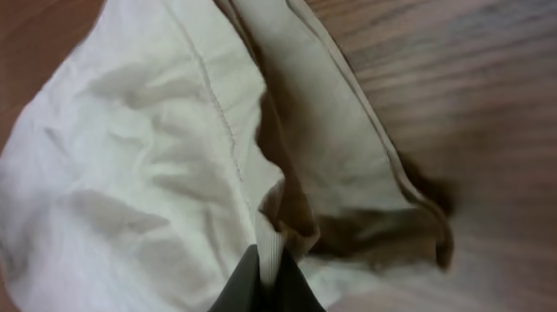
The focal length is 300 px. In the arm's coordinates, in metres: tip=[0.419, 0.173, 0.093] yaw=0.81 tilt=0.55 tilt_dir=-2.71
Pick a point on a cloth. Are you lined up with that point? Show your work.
Cloth: at (198, 148)
Where the gripper would land: (347, 179)
Gap right in the image ≈ -0.109 m
Gap up in the image ≈ 0.008 m
Image right, in the arm's axes = (cos(yaw), sin(yaw)) = (cos(0.81), sin(0.81)) = (0.689, 0.724)
Image up, in the arm's axes = (-sin(yaw), cos(yaw)) = (-0.724, 0.689)
Move = gap right × image right + gap up × image up = -0.109 × (0.689, 0.724) + 0.008 × (-0.724, 0.689) = (-0.081, -0.073) m
New position = tip + move = (0.419, 0.173) + (-0.081, -0.073) = (0.338, 0.100) m
Distance to move = √((-0.081)² + (-0.073)²) = 0.109 m
Lined up (within 0.02 m)? 0.109 ≥ 0.02, so no
